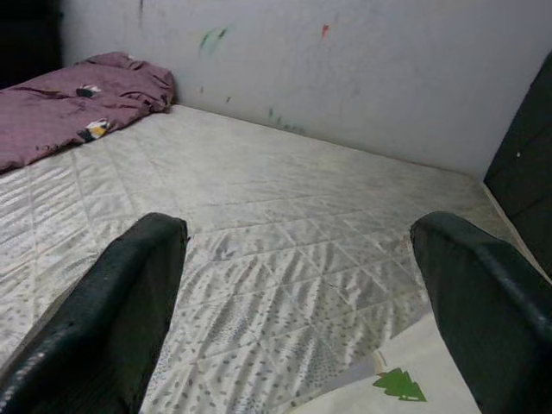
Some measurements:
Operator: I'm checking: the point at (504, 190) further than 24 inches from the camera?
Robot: yep
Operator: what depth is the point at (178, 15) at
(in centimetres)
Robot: 131.1
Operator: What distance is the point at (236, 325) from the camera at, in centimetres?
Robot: 54.4
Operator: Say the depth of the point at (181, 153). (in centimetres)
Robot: 105.0
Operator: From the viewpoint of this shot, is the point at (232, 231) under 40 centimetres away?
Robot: nope
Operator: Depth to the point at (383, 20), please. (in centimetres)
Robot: 114.3
